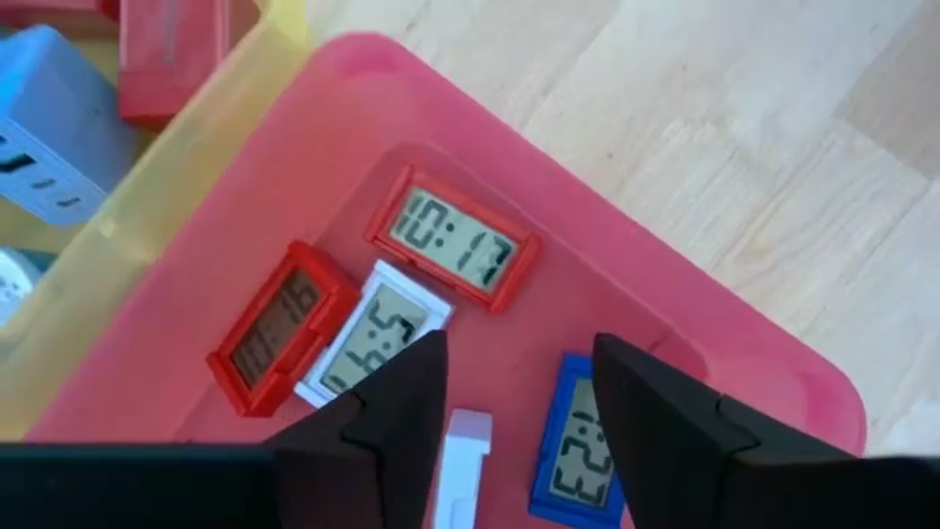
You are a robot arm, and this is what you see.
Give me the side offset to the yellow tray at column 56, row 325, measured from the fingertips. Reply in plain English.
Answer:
It comes to 14.9 cm to the left.
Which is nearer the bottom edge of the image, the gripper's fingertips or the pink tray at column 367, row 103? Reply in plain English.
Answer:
The gripper's fingertips are closer to the bottom edge than the pink tray at column 367, row 103.
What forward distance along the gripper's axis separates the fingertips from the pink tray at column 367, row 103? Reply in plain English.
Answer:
Approx. 8.2 cm.
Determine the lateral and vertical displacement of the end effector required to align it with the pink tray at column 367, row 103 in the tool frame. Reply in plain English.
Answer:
4.8 cm to the left and 5.3 cm up.
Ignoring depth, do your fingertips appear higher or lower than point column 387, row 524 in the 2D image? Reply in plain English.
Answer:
In the 2D image, the fingertips appear higher than point column 387, row 524.
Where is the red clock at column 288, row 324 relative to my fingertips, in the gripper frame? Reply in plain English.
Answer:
It's 8.3 cm to the left, 2.8 cm down and 7.0 cm forward in the gripper's frame.
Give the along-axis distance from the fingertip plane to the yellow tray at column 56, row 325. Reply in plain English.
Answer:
Roughly 4.3 cm ahead of the tips.
